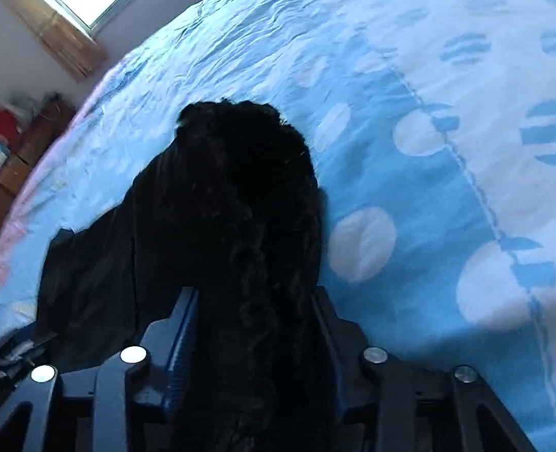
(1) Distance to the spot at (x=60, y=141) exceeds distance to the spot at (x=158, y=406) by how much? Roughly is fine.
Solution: About 729 millimeters.
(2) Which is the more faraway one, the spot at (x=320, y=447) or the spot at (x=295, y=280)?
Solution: The spot at (x=295, y=280) is deeper.
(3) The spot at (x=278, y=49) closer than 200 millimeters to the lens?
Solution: No
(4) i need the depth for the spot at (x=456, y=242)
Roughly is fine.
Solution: It's roughly 84 millimeters from the lens.
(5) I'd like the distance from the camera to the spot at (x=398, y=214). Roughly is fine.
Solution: Looks like 104 millimeters.
